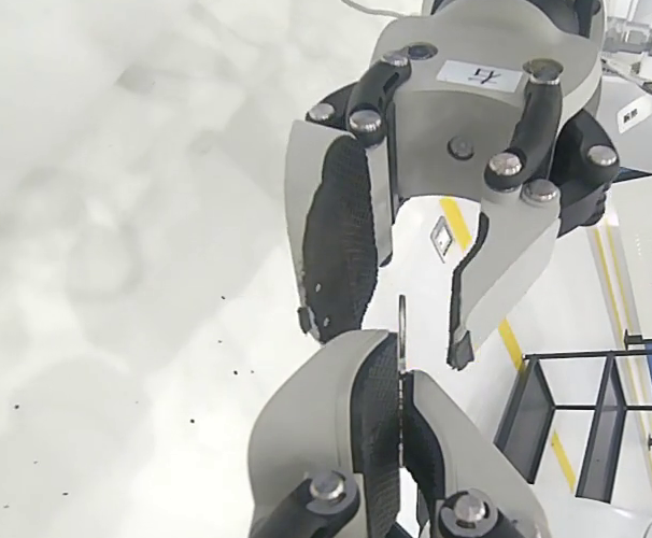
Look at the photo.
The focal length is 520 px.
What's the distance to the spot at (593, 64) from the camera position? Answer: 15.8 cm
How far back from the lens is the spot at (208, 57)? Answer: 28.6 cm
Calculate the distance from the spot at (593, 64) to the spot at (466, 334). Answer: 9.8 cm
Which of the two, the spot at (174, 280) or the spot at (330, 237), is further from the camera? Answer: The spot at (174, 280)
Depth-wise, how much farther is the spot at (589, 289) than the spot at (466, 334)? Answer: 337.5 cm
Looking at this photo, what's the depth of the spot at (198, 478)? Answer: 25.0 cm
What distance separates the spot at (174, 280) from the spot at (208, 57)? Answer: 11.2 cm
